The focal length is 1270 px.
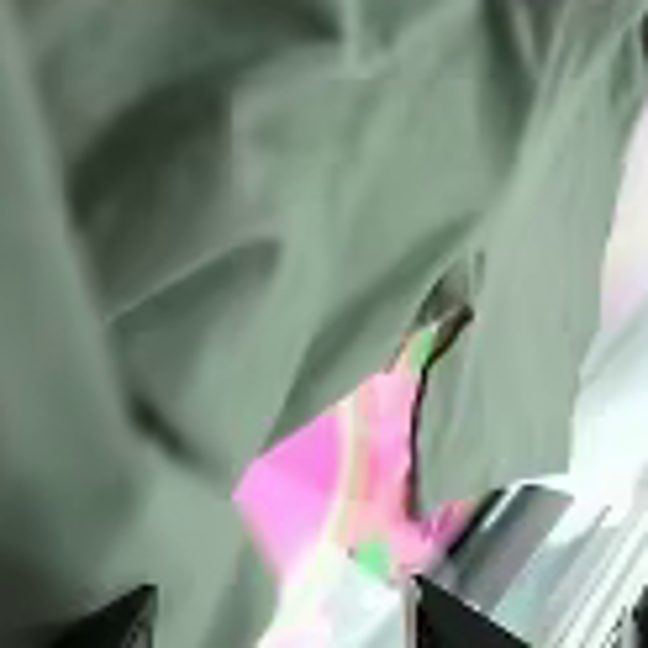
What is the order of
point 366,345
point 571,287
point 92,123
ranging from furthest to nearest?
point 571,287 > point 366,345 > point 92,123

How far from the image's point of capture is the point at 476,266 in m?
0.521

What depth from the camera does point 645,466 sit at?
0.803 metres

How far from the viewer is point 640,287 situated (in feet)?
2.373

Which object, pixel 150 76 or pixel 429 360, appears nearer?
pixel 150 76

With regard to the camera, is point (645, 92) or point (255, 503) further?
point (645, 92)

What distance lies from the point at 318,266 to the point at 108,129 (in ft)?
0.351

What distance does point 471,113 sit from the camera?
1.618 feet

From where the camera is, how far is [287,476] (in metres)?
0.432

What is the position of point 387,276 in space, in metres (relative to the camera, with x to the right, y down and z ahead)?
(0.022, -0.017, 0.456)

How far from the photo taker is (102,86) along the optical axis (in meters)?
0.312

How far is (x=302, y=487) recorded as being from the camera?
1.453ft

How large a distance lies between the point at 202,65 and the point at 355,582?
0.234m

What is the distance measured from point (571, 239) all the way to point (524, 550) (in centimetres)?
15.3

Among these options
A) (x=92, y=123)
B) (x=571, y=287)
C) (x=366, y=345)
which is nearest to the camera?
(x=92, y=123)

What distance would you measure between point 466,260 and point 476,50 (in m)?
0.080

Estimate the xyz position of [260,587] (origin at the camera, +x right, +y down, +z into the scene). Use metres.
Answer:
(-0.020, 0.085, 0.403)

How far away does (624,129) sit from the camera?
64.0 centimetres

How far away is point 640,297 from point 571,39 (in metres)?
0.220

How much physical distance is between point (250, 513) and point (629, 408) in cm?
37.9

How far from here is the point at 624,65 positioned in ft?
2.054

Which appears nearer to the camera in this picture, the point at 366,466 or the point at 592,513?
the point at 366,466

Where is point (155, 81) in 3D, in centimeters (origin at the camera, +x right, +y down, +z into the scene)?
(-4.3, -6.1, 32.6)
